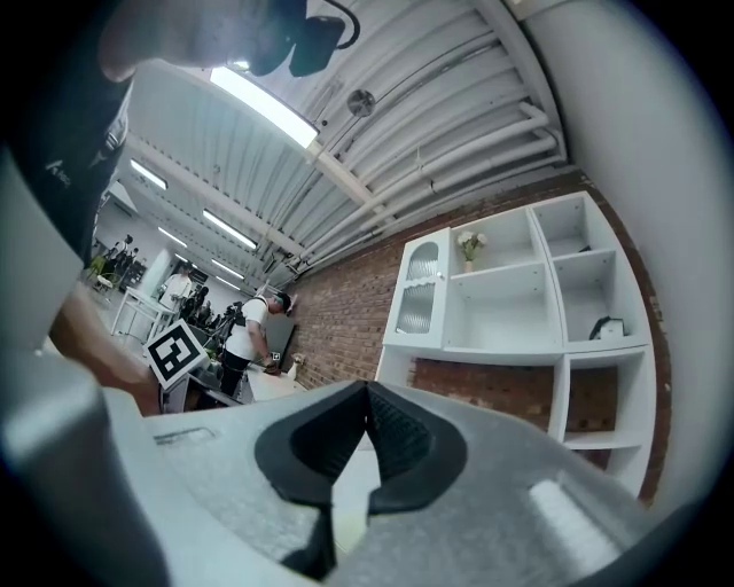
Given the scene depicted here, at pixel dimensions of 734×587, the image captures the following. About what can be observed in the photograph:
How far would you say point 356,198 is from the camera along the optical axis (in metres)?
1.852

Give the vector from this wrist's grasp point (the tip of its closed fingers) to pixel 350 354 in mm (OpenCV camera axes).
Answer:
(-141, 482, 1369)

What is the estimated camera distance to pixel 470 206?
50.21 inches

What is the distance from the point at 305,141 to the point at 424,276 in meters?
1.495

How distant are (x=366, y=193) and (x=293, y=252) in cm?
222.1

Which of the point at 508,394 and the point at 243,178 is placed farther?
the point at 243,178

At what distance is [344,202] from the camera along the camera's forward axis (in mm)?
2174

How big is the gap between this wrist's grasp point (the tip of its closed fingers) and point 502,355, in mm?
625

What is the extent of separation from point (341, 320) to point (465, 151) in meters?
1.843

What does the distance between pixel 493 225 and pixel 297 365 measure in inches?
88.59

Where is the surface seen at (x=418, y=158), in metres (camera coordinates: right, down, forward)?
(0.408, -1.089, 1.164)

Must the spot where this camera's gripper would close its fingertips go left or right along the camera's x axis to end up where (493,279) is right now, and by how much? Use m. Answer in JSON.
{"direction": "right", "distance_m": 0.543}

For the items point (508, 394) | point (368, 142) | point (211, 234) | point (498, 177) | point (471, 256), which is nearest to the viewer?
point (508, 394)

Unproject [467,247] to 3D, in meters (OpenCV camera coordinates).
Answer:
(0.501, -0.235, 0.786)

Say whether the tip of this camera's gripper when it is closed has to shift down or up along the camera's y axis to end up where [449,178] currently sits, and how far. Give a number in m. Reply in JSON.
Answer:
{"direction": "up", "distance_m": 0.961}

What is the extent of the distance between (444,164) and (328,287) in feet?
6.754

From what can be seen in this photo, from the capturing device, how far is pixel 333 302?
218.1 centimetres

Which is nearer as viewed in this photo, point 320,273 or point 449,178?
point 449,178

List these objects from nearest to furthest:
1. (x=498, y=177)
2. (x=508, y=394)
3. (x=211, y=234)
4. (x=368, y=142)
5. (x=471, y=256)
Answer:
(x=508, y=394) → (x=471, y=256) → (x=498, y=177) → (x=368, y=142) → (x=211, y=234)

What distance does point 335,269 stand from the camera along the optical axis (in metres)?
2.644

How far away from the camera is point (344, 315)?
6.041 feet

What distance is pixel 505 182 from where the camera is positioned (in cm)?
104.2

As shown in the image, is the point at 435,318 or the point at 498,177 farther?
the point at 498,177

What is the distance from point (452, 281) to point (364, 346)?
92.1 cm

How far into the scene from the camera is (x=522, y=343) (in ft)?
1.924

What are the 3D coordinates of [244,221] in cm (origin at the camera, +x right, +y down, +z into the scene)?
(-239.5, -141.5, 285.3)

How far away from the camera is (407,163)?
147.4cm
